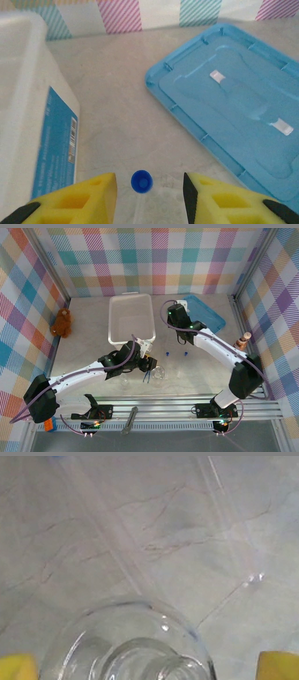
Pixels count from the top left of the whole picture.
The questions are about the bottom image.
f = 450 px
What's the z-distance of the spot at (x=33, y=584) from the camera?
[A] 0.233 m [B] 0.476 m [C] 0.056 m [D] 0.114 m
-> [A] 0.233 m
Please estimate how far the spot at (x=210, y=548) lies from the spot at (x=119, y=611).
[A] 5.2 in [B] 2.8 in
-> [B] 2.8 in
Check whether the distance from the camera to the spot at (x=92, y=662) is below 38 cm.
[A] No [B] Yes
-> [B] Yes
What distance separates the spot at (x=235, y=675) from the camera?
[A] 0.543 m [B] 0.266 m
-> [B] 0.266 m
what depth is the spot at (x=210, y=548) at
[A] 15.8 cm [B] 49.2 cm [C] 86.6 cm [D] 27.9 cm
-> [D] 27.9 cm
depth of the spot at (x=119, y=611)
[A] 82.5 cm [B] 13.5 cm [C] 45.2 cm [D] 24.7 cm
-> [D] 24.7 cm
